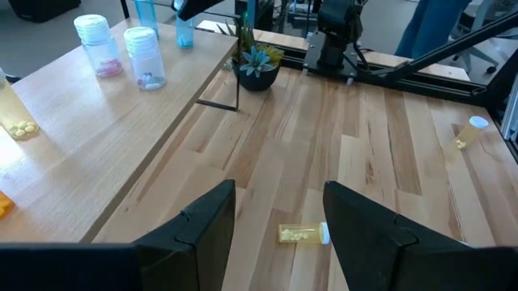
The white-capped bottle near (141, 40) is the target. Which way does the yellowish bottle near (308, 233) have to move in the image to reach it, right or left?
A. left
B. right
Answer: A. left
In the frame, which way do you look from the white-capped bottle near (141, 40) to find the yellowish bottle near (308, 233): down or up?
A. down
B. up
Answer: A. down
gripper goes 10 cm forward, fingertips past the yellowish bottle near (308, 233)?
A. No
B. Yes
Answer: A. No
